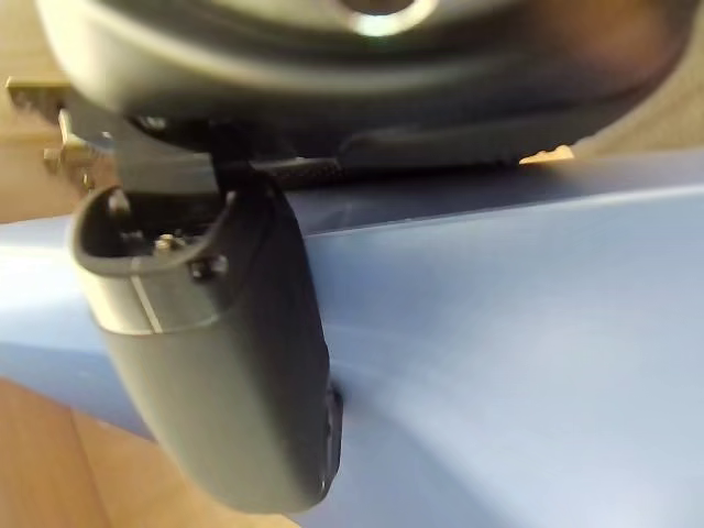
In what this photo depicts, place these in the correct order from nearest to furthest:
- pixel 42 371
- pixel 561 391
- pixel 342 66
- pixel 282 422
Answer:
pixel 342 66 < pixel 282 422 < pixel 561 391 < pixel 42 371

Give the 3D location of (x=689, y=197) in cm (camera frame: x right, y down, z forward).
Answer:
(6.4, -1.4, 6.4)

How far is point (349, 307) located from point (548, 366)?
5.2 centimetres

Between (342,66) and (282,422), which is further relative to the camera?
(282,422)

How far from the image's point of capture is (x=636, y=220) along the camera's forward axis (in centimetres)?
6.5

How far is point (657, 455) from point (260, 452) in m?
0.11

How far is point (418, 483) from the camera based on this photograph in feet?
0.38

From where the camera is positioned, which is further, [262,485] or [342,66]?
[262,485]

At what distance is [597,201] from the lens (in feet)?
0.21

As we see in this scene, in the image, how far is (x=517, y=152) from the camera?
66 millimetres

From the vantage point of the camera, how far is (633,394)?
85 mm

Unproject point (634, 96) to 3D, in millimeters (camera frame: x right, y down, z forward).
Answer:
(44, -28, 54)

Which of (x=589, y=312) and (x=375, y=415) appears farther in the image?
(x=375, y=415)

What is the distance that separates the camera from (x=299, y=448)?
70 mm

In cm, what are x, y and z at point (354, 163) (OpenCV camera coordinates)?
(-0.1, -2.1, 6.8)

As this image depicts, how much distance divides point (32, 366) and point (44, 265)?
4.3 centimetres

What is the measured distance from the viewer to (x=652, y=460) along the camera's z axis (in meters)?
0.10

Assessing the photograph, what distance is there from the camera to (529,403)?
0.297 ft

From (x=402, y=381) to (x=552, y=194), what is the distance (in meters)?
0.06

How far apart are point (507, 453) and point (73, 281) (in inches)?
5.30

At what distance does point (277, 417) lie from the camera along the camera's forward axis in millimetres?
63

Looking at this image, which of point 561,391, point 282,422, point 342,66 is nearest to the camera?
point 342,66

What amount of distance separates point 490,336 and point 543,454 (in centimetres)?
5.0
